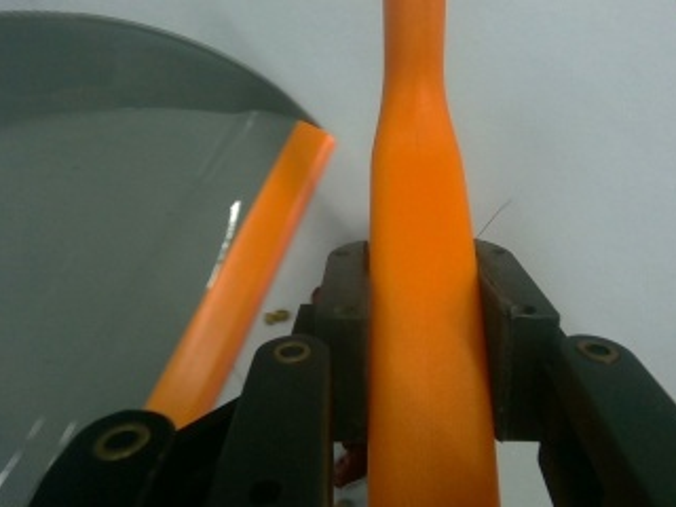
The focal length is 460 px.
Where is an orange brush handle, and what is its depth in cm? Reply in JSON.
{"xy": [434, 463], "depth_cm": 7.3}
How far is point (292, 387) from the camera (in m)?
0.063
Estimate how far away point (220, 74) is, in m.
0.193
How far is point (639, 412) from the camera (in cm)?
5.7
